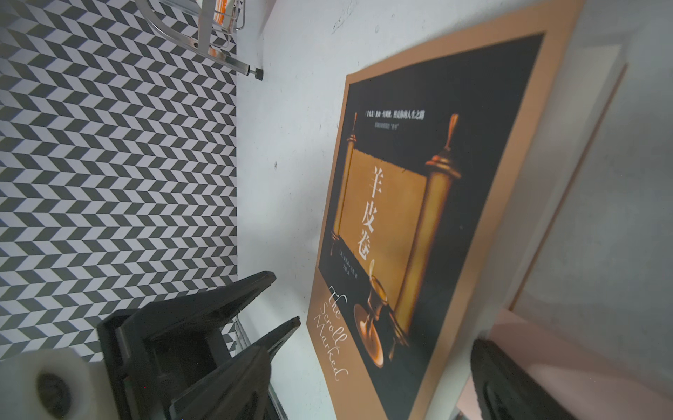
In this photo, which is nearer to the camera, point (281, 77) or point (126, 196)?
point (281, 77)

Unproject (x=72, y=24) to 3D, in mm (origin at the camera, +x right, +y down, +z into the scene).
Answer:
(-510, -335, 444)

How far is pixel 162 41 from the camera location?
52.6 centimetres

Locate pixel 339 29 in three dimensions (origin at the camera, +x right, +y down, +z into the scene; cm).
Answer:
(-0.3, -14.6, 19.9)

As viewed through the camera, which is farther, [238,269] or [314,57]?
[238,269]

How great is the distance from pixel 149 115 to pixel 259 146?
0.323 metres

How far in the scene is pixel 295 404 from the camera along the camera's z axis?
278 millimetres

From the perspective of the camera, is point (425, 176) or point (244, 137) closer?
point (425, 176)

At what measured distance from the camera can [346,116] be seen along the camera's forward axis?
0.175m

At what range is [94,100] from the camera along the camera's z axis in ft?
1.537

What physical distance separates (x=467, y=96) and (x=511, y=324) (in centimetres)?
8.4

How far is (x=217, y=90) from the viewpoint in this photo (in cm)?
59.3

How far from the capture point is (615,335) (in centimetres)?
7.2

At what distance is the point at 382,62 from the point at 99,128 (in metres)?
0.622

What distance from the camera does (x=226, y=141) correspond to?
2.003ft

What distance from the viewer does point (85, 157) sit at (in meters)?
0.467

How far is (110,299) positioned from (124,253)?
0.307 ft

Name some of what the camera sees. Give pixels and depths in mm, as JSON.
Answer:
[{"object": "pink sticky note", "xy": [538, 349], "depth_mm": 87}]
